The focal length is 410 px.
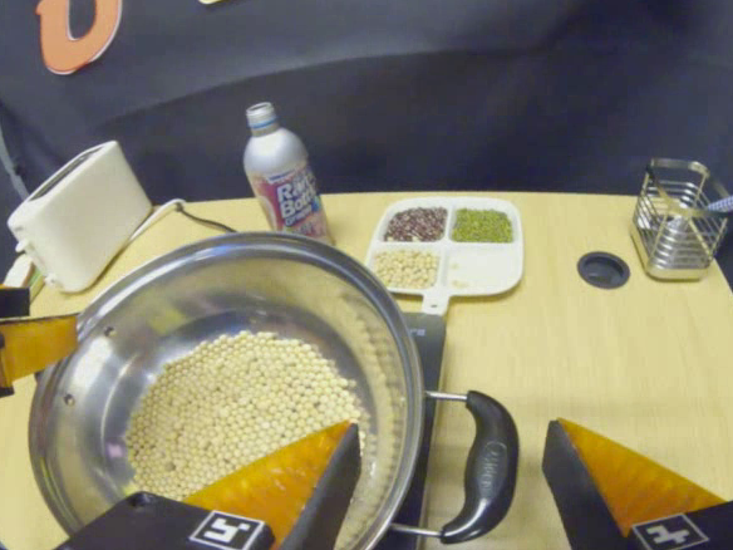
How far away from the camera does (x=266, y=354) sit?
0.904ft

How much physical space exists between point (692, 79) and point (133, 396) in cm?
72.7

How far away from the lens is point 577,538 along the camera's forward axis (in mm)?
83

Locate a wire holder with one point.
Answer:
(675, 222)

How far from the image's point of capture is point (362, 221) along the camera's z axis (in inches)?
19.34

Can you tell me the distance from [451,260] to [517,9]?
1.216 feet

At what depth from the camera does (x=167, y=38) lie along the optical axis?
49.7 centimetres

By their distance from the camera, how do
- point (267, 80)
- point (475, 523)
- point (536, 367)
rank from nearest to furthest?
point (475, 523), point (536, 367), point (267, 80)

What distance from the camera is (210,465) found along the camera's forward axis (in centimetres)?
22.3

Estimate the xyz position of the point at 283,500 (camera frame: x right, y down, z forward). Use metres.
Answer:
(-0.027, 0.071, 0.096)

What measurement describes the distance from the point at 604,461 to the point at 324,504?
8.6cm

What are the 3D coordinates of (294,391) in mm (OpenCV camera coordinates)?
(-49, 84, 252)

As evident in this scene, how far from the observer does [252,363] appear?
0.274 m

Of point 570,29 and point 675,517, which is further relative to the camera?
point 570,29

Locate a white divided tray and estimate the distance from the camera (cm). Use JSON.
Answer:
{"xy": [448, 248], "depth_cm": 39.1}

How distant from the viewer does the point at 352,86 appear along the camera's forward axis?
1.677 ft

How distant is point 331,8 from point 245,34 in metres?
0.141

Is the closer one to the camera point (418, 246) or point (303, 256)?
point (303, 256)

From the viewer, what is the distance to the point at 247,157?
367 millimetres
